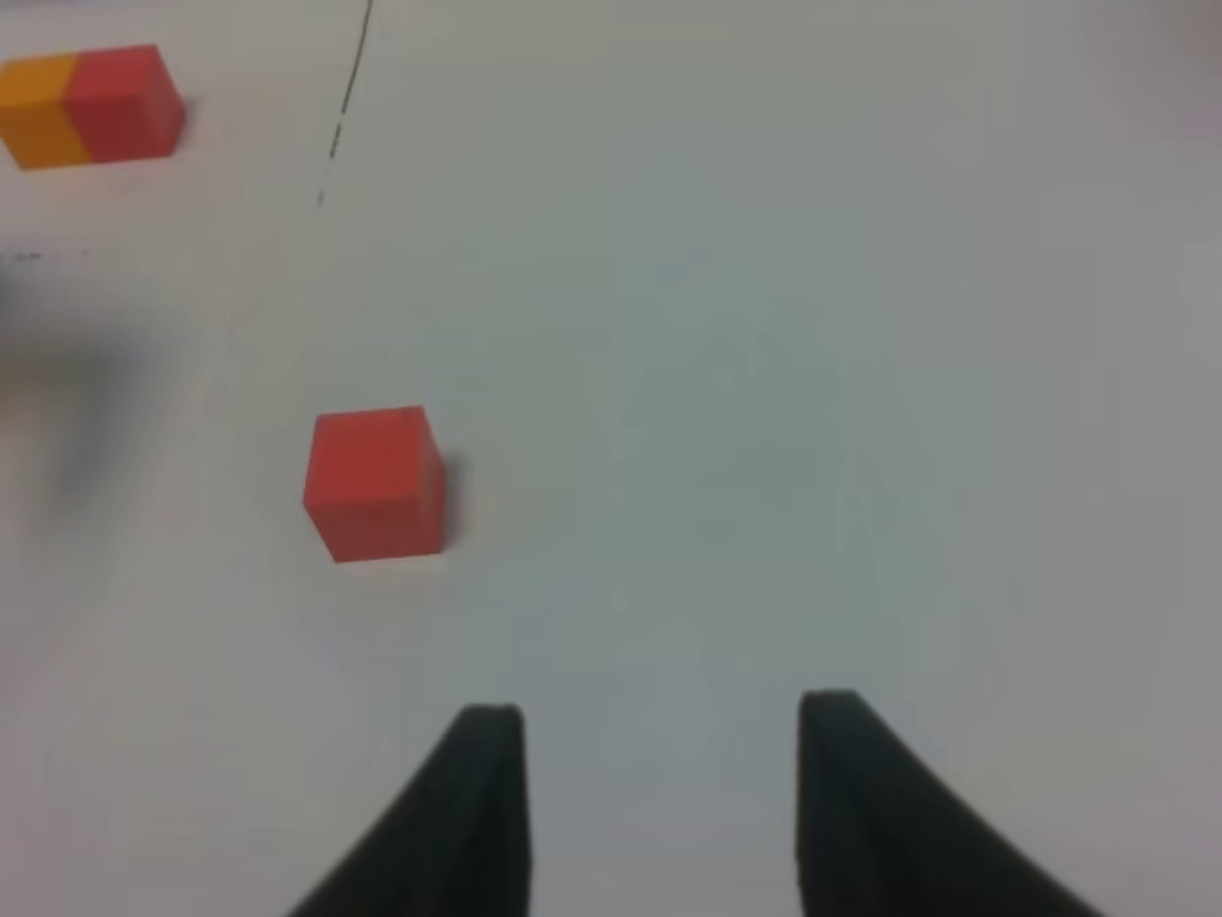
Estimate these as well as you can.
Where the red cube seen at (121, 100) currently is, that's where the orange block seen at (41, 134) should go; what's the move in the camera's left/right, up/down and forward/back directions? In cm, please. right by 4.3 cm, then up by 1.2 cm, then back by 1.3 cm
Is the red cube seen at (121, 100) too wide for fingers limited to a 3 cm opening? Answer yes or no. yes
